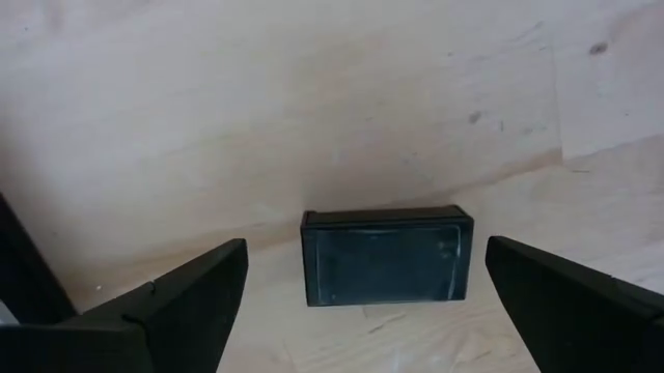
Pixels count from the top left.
Prompt: How wide does the hand have to open to take the black rectangular block in mm? Reply in plain English.
Response: I'd say 37 millimeters.

Prompt: how long the black rectangular block is in mm? Reply in plain English.
Response: It comes to about 62 millimeters.

Prompt: What's the distance to the black rectangular block from the camera position in mm? Reply in plain English.
Response: Somewhere near 125 millimeters.

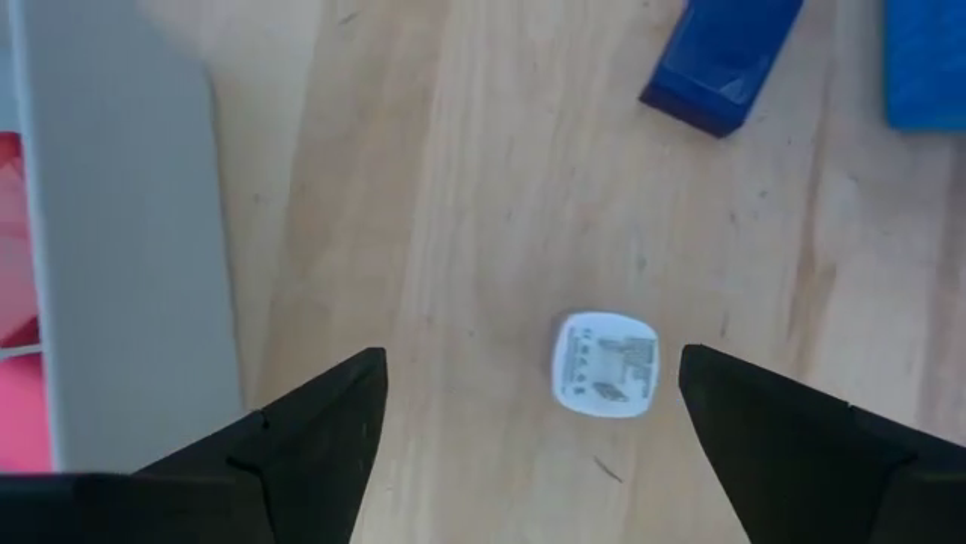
Prompt: How wide does the hand have to open to take the small white square plug in mm? Reply in plain English.
Response: I'd say 30 millimeters.

Prompt: What's the distance to the small white square plug from the camera position in mm? Reply in plain English.
Response: Somewhere near 140 millimeters.

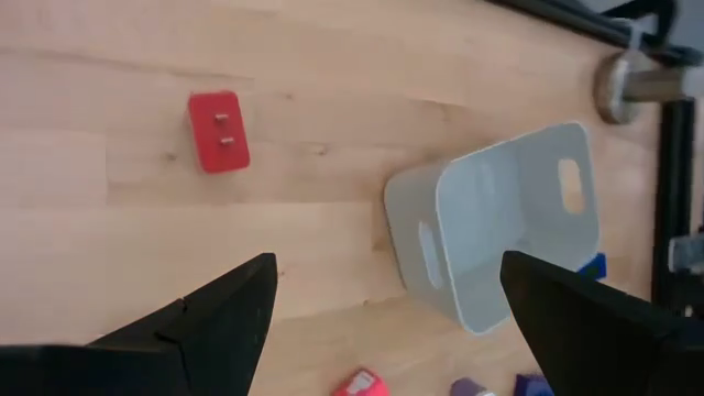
Prompt: How wide does the hand have to open to take the red block in mm? Reply in plain English.
Response: I'd say 27 millimeters.

Prompt: What's the distance to the pale translucent bin from the camera position in mm? Reply in plain English.
Response: Somewhere near 402 millimeters.

